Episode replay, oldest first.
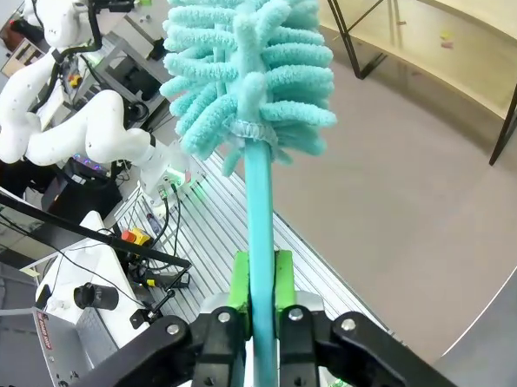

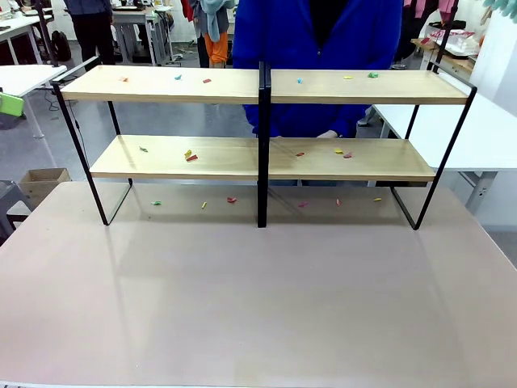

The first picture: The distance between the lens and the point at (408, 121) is 65.9 centimetres.
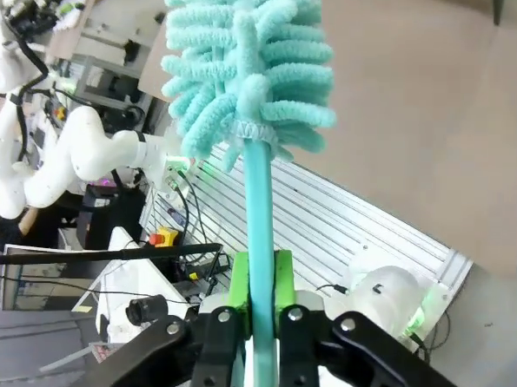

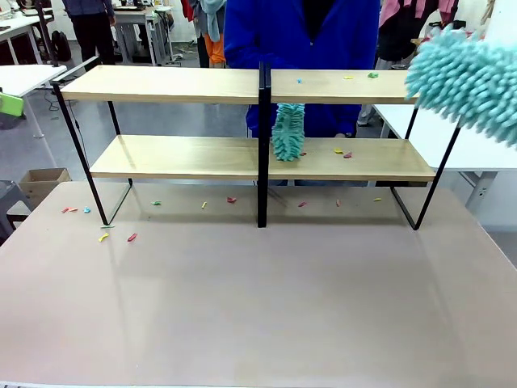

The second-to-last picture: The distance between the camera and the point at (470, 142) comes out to 42.3 centimetres.
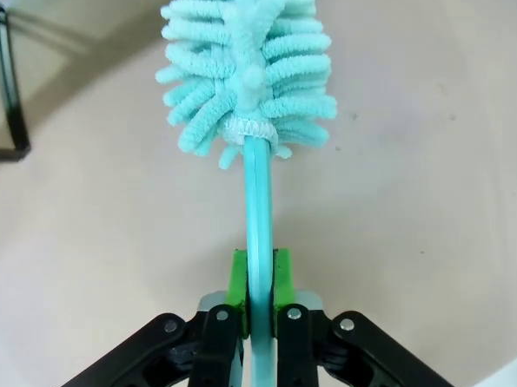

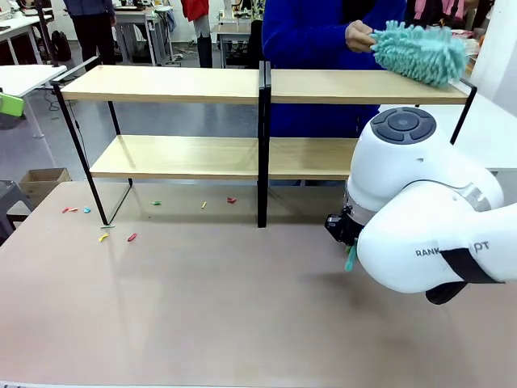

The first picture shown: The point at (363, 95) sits 73.8 centimetres from the camera.
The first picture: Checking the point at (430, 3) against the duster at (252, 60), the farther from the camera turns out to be the point at (430, 3).
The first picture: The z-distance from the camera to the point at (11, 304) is 289.3 centimetres.
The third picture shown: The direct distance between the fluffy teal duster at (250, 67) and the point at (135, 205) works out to 244.7 centimetres.
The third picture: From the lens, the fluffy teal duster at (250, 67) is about 10.2 centimetres away.
